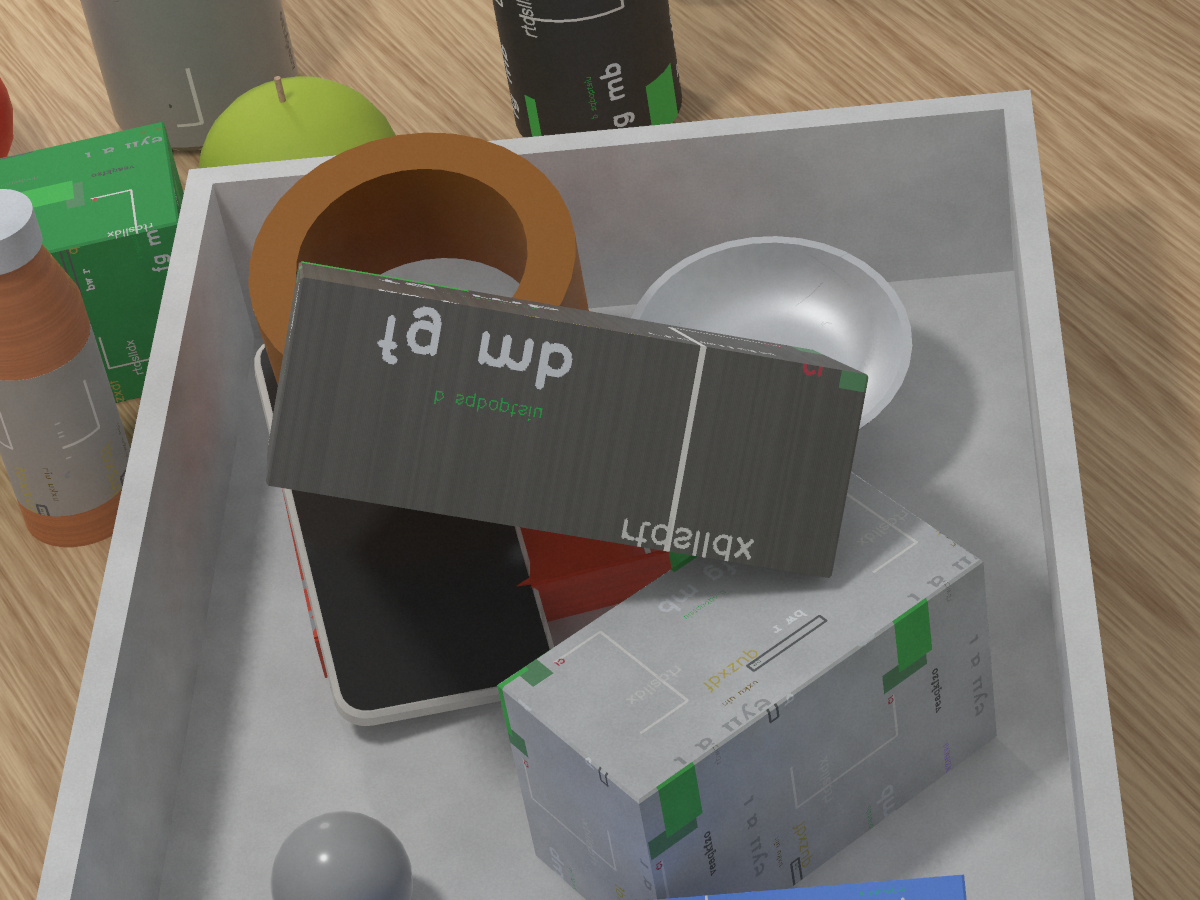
Query: quick q: pixel [938, 452] under 70 inches from the cam?
Result: Yes
Query: quick q: the box located at [564, 420] under 20 inches from the cam?
Result: No
Query: quick q: pixel [658, 218] under 100 inches from the cam?
Result: Yes
Query: quick q: pixel [607, 798] under 70 inches from the cam?
Result: Yes
Query: quick q: pixel [622, 178] under 28 inches from the cam?
Result: No
